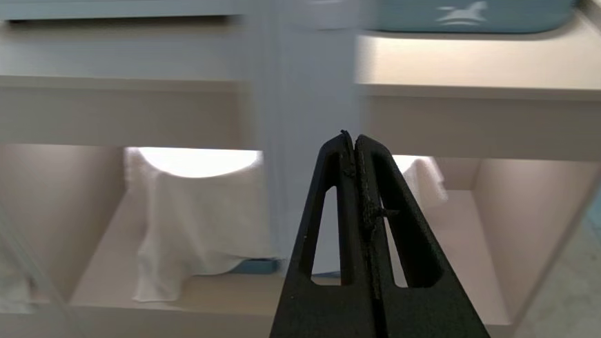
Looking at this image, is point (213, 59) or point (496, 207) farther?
point (496, 207)

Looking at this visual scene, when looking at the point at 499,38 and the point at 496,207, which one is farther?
the point at 496,207

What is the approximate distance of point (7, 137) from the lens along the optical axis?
22.10 inches

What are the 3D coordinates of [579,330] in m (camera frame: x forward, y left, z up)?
(1.220, -0.786, -0.456)

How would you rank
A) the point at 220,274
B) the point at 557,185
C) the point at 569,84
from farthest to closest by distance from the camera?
the point at 220,274
the point at 557,185
the point at 569,84

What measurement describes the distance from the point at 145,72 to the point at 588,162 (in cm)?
53.3

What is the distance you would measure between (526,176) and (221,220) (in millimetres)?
529

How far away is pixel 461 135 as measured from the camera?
0.504m

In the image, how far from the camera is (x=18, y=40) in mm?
552

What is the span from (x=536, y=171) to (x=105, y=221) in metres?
0.843

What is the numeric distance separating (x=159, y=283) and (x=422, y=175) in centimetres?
52.4

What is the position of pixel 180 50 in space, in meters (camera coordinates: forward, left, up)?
(0.529, 0.140, 0.139)

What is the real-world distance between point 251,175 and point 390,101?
1.077 feet

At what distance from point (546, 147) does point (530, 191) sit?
9.56 inches

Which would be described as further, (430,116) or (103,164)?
(103,164)

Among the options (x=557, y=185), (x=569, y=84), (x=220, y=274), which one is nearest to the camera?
(x=569, y=84)

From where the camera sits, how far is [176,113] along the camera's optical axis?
51.3cm

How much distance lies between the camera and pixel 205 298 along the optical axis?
847 millimetres

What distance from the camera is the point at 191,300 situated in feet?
2.768

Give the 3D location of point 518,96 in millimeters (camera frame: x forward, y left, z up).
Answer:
(465, -231, 77)

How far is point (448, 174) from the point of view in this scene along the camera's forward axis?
1.032 metres

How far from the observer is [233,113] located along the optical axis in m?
0.507

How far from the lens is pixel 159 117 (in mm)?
518
